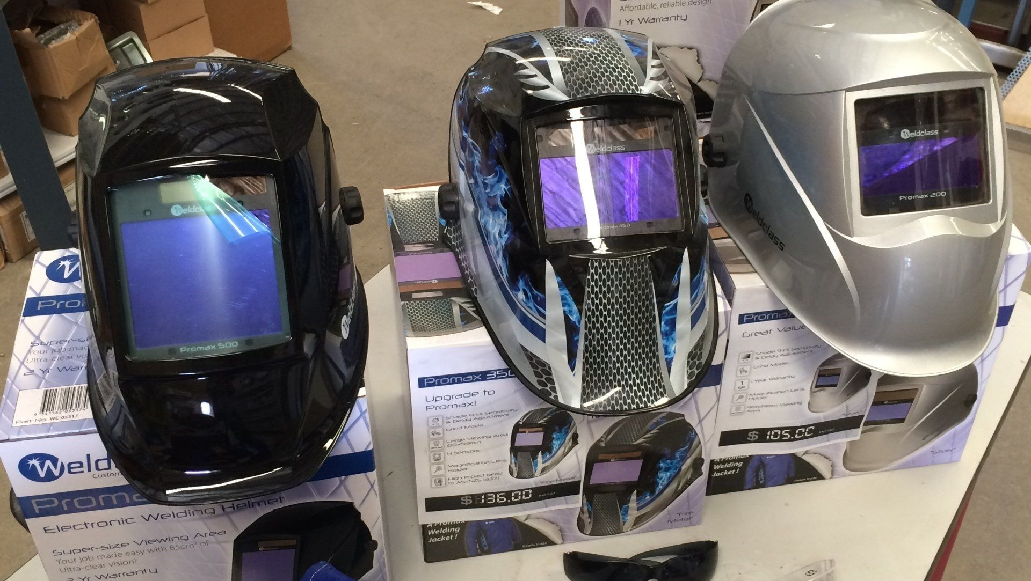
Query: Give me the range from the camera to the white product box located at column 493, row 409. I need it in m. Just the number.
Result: 0.972
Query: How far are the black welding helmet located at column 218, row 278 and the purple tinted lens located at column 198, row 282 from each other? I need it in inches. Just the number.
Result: 0.5
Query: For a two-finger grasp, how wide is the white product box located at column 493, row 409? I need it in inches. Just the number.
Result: 11.2
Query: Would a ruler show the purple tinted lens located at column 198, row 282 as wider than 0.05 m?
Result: yes
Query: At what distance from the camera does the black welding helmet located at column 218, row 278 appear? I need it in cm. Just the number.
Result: 88.2
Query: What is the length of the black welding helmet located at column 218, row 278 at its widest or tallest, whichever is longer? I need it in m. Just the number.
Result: 0.311
